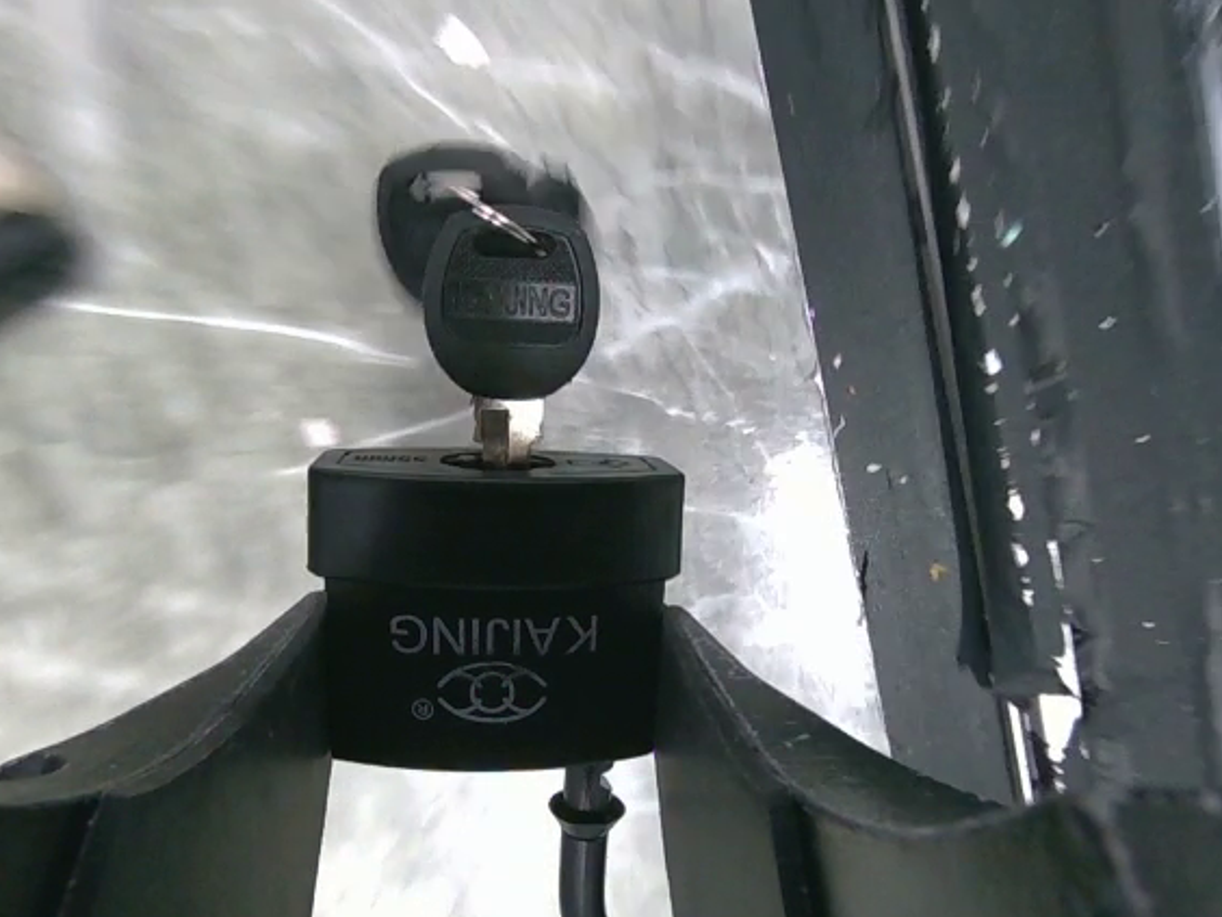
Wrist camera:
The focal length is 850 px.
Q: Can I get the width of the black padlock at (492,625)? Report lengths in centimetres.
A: It measures about 5 centimetres.
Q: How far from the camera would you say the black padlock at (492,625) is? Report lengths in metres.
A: The camera is 0.13 metres from the black padlock at (492,625).
